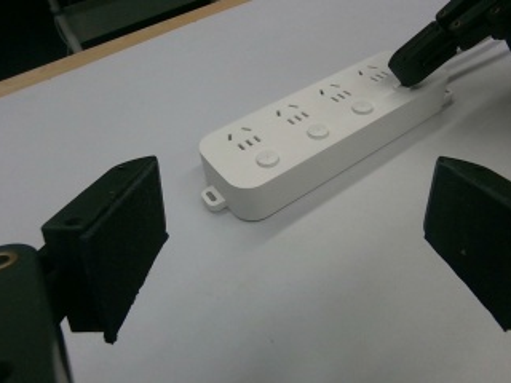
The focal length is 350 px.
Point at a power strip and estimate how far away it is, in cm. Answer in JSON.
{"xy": [272, 155], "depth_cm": 22.7}
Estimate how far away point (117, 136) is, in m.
0.316
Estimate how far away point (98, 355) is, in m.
0.182
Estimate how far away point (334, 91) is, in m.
0.274
